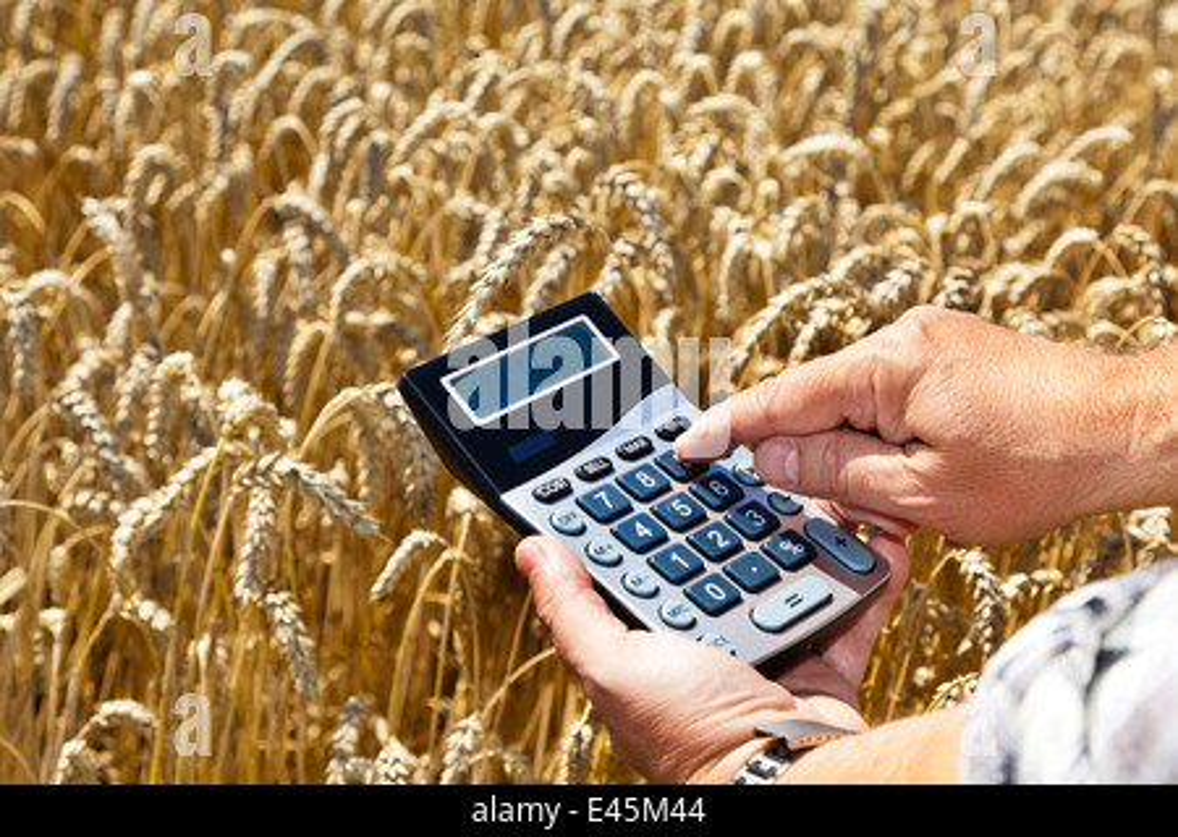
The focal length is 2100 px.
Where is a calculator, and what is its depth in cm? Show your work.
Position in the image: (634, 493)
Edge pixels: (441, 357), (833, 623)
Size in the image = √((833 - 441)² + (623 - 357)²) = 474 px
Physical size ≈ 15.5 cm
Distance from the camera = focal length × physical size / size in the image = 2100 × 15.5 / 474 = 68.7 cm
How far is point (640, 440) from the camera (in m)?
0.706
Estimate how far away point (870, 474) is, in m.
0.694
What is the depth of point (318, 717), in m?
0.897
